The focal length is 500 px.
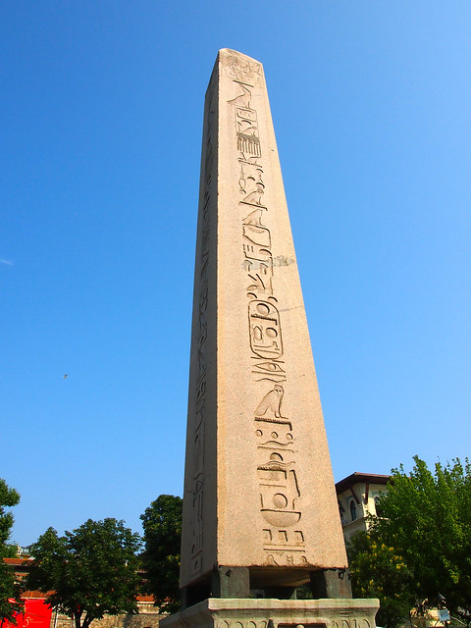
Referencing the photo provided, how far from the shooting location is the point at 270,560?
4.04 meters

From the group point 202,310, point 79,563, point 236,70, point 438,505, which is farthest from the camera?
point 79,563

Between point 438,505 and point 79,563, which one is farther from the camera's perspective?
point 79,563

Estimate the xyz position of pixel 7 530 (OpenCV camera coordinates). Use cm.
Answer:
(-794, 753, 1727)

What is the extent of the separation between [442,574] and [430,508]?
187 cm

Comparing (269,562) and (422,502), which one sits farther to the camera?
(422,502)

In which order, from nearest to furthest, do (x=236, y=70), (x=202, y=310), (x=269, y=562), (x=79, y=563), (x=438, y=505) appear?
(x=269, y=562), (x=202, y=310), (x=236, y=70), (x=438, y=505), (x=79, y=563)

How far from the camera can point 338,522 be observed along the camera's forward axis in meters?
4.57

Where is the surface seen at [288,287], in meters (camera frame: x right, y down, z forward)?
(0.65, -0.33, 6.04)

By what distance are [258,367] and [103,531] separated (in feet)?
67.2

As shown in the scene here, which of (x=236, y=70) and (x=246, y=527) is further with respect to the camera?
(x=236, y=70)

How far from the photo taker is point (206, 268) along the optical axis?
6434 millimetres

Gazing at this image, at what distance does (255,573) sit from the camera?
14.1 feet

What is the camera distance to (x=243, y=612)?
12.0ft

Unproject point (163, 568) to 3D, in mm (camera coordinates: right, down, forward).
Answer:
(-3181, 11232, 21875)

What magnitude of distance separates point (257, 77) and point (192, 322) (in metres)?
4.64

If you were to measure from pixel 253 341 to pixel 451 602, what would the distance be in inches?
563

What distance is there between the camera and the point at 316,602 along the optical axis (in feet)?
12.7

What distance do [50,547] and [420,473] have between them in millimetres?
15435

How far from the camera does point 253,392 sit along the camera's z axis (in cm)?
502

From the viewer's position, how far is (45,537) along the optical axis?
21.5 meters

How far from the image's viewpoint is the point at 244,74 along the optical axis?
8.48 metres

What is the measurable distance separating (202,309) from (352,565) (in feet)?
49.1
